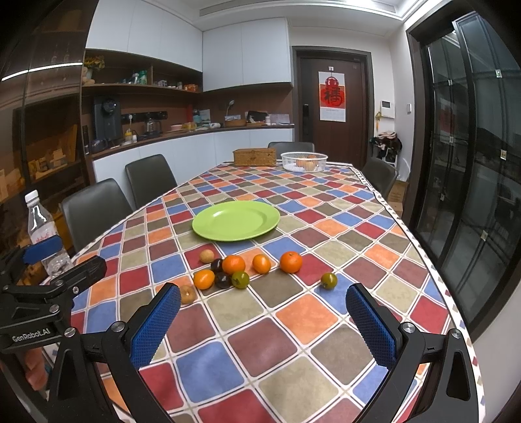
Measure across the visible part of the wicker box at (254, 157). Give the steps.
Physical span ≈ 25.1 cm
Edge pixels: (233, 157), (275, 157)
Span in the image = 275 - 233 = 42 px
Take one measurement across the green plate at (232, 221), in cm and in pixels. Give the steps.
Physical span ≈ 21.8 cm
Edge pixels: (192, 227), (279, 214)
Span in the image = sqrt((279 - 192)^2 + (227 - 214)^2) = 88 px
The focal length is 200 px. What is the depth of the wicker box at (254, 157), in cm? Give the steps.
Distance = focal length * physical span / span in the image = 200 * 25.1 / 42 = 119.5 cm
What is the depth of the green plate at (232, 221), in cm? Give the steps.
Distance = focal length * physical span / span in the image = 200 * 21.8 / 88 = 49.5 cm
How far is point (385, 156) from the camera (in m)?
1.831
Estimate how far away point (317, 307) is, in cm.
26.7
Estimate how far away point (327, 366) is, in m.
0.184
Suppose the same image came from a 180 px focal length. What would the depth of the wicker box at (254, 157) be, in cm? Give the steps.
Distance = focal length * physical span / span in the image = 180 * 25.1 / 42 = 107.6 cm
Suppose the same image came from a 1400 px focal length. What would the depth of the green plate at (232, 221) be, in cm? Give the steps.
Distance = focal length * physical span / span in the image = 1400 * 21.8 / 88 = 346.8 cm
